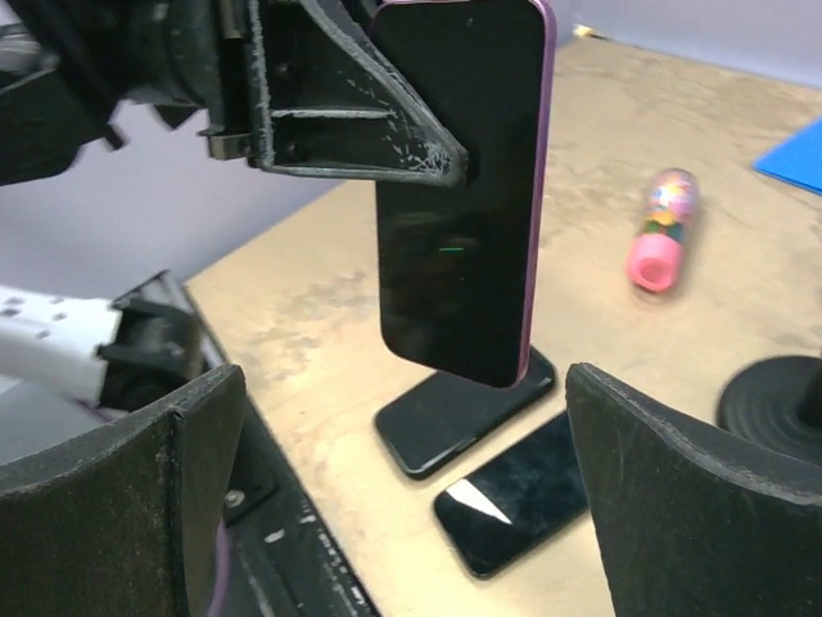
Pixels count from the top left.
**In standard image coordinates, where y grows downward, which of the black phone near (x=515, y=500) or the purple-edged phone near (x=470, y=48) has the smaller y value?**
The purple-edged phone.

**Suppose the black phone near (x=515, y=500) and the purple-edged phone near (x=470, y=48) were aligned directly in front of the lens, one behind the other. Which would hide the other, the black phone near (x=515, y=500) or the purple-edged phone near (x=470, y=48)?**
The purple-edged phone.

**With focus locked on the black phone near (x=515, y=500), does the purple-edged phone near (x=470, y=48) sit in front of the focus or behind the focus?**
In front of the focus.

